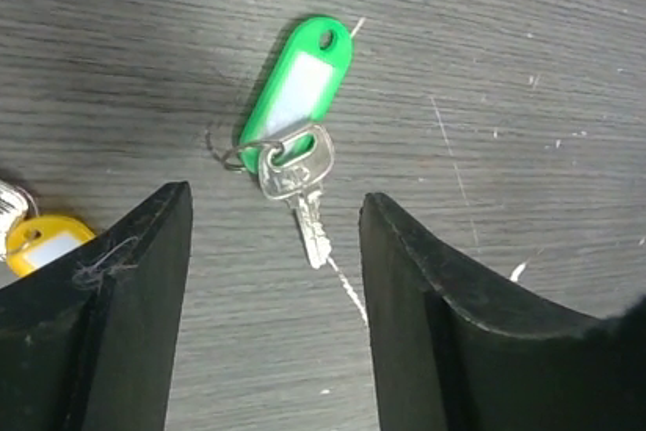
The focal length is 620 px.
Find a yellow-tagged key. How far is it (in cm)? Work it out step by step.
Location: (39, 240)
Endpoints: (6, 258), (76, 219)
Apparent size = √((76 - 6)² + (258 - 219)²) = 80 px
True size ≈ 1.9 cm
Distance = focal length · true size / apparent size = 620 · 1.9 / 80 = 14.7 cm
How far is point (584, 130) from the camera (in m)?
0.23
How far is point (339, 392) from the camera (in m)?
0.23
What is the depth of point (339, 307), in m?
0.21
